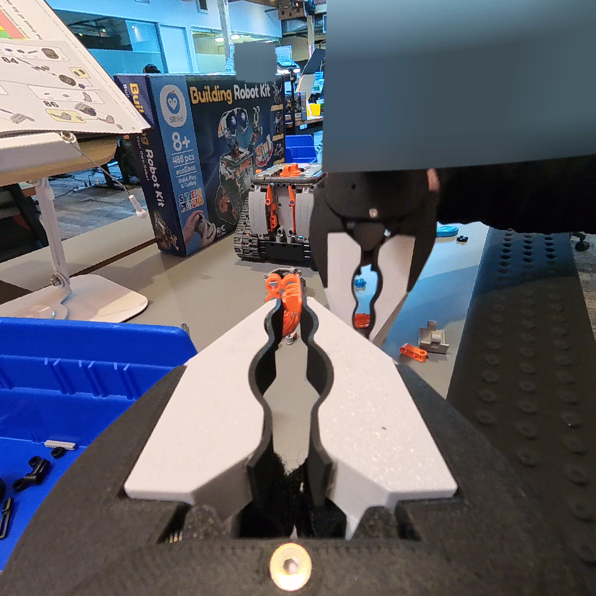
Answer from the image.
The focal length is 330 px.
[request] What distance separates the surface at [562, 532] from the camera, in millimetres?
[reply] About 154mm
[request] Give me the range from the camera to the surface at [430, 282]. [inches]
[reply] About 16.6in
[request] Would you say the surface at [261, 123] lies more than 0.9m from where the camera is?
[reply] No
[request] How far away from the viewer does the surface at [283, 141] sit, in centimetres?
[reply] About 69.1cm
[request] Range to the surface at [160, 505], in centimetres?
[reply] About 5.7cm
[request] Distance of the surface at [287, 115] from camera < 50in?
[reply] No
